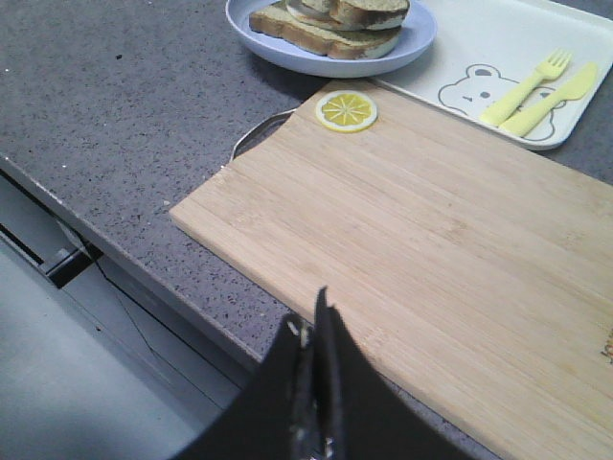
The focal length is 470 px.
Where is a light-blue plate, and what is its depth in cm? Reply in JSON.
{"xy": [418, 33], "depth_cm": 51.0}
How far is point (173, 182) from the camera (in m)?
0.410
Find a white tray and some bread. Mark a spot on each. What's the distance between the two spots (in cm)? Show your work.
White tray: pixel (490, 42), depth: about 54.2 cm
Bread: pixel (273, 21), depth: about 49.8 cm
Gap in the image plane: about 24.5 cm
Depth gap = 54.2 - 49.8 = 4.4 cm
Total distance = sqrt(gap in the image plane^2 + depth gap^2) = sqrt(24.5^2 + 4.4^2) = 24.9 cm
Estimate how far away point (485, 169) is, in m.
0.396
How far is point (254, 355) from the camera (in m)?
0.311
